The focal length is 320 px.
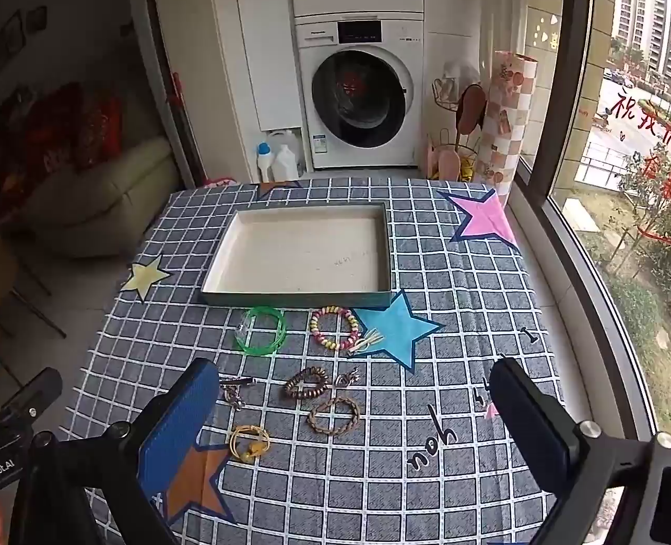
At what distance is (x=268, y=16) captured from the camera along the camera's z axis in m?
1.114

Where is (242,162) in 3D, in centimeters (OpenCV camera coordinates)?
(-43.7, -51.2, 139.6)

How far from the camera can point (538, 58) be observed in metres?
0.971

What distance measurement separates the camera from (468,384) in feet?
1.194

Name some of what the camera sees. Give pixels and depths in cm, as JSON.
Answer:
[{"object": "cloth", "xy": [199, 484], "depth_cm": 30.4}]

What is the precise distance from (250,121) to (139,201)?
2.162ft

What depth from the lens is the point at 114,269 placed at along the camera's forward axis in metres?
1.391

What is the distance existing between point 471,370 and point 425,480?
0.505 ft

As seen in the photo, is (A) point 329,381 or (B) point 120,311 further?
(B) point 120,311

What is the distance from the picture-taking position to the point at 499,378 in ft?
0.318

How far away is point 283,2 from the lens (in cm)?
105.9

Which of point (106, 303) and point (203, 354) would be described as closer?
point (203, 354)

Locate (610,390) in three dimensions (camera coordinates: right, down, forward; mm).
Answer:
(835, 367, 663)

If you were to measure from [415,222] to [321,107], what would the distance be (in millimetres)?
1134

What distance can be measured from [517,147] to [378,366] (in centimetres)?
108.6

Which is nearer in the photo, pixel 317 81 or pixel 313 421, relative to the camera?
pixel 313 421

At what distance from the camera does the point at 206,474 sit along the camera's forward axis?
12.34 inches

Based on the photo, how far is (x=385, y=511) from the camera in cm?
27.6
